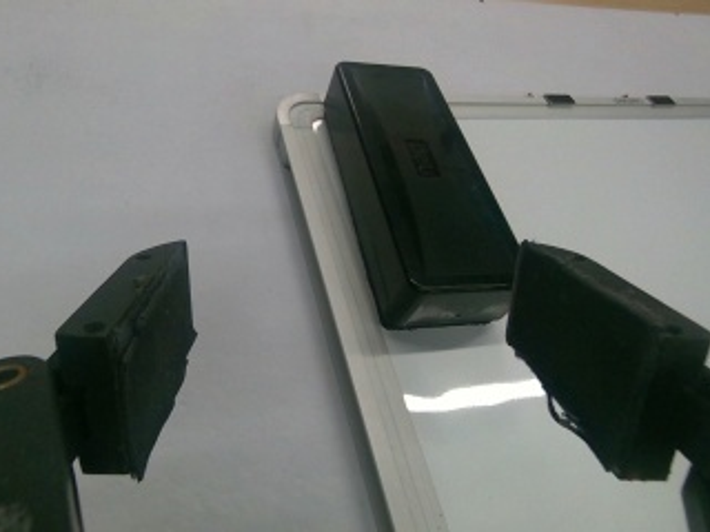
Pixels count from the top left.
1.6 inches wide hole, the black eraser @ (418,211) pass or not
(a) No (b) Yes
a
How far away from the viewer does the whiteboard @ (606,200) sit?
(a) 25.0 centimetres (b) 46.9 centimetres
a
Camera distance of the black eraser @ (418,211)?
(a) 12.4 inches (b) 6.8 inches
b
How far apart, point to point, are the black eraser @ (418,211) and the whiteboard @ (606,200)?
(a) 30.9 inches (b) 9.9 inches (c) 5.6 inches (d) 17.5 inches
c
